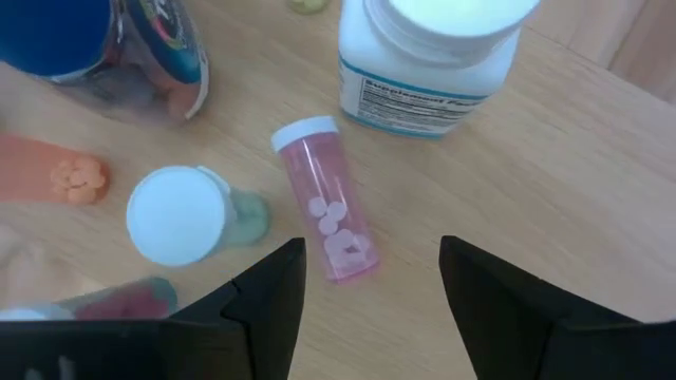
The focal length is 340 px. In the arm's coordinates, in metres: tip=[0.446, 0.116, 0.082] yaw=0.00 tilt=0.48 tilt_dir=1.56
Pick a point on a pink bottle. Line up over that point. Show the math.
Pink bottle: pixel (325, 215)
Spot straight below the gripper: (366, 250)
Error right in the picture ≈ -0.016 m
Error up in the picture ≈ 0.013 m
Picture right, in the arm's axes = (cos(yaw), sin(yaw)) = (cos(0.00), sin(0.00)) = (1.000, 0.000)
Picture up, in the arm's axes = (-sin(yaw), cos(yaw)) = (0.000, 1.000)
Move = error right * picture right + error up * picture up = -0.016 * (1.000, 0.000) + 0.013 * (0.000, 1.000) = (-0.016, 0.013) m
New position = tip + move = (0.446, 0.116) + (-0.016, 0.013) = (0.430, 0.129) m
Length of the move = sqrt((-0.016)^2 + 0.013^2) = 0.021 m
Lined up before moving (within 0.02 m)? 0.021 >= 0.02, so no
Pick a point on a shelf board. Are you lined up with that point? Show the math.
Shelf board: pixel (549, 158)
Spot straight below the gripper: (366, 250)
Error right in the picture ≈ 0.082 m
Error up in the picture ≈ 0.039 m
Picture right, in the arm's axes = (cos(yaw), sin(yaw)) = (cos(0.00), sin(0.00)) = (1.000, 0.000)
Picture up, in the arm's axes = (-sin(yaw), cos(yaw)) = (0.000, 1.000)
Move = error right * picture right + error up * picture up = 0.082 * (1.000, 0.000) + 0.039 * (0.000, 1.000) = (0.082, 0.039) m
New position = tip + move = (0.446, 0.116) + (0.082, 0.039) = (0.528, 0.155) m
Length of the move = sqrt(0.082^2 + 0.039^2) = 0.091 m
Lined up (within 0.02 m)? 0.091 >= 0.02, so no
